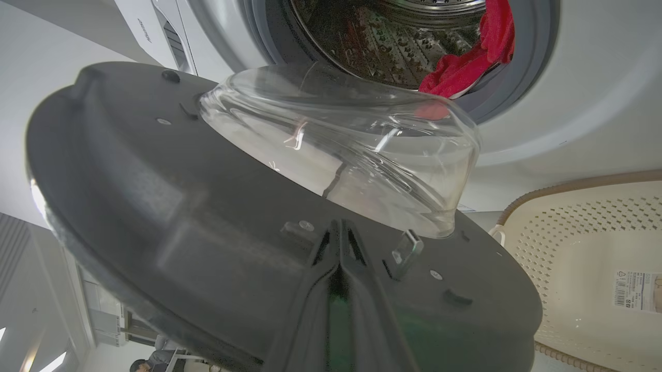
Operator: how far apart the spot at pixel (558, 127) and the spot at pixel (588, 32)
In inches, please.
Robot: 5.0 in.
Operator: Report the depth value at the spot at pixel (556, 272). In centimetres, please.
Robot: 40.1 cm.
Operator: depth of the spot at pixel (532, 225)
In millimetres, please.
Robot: 397 mm.
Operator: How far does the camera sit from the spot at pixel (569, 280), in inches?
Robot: 15.8 in.
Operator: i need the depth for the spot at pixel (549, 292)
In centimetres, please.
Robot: 39.2 cm.
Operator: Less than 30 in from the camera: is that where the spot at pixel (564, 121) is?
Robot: Yes.
